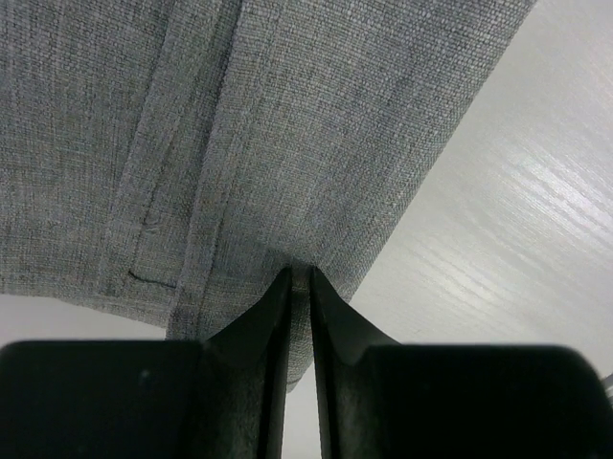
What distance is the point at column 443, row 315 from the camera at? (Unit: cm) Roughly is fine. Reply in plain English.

The distance between the lens and the point at column 443, row 315 is 17 cm.

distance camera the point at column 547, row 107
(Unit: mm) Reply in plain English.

The point at column 547, row 107 lies at roughly 123 mm from the camera.

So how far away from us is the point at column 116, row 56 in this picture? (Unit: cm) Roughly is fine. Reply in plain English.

Measured from the camera, the point at column 116, row 56 is 10 cm away.

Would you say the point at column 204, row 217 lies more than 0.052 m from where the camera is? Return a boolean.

true

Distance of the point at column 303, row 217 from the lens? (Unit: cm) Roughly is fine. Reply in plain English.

The distance from the camera to the point at column 303, row 217 is 13 cm.

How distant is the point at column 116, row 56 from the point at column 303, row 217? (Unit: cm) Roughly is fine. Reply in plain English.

From the point at column 303, row 217 to the point at column 116, row 56 it is 7 cm.

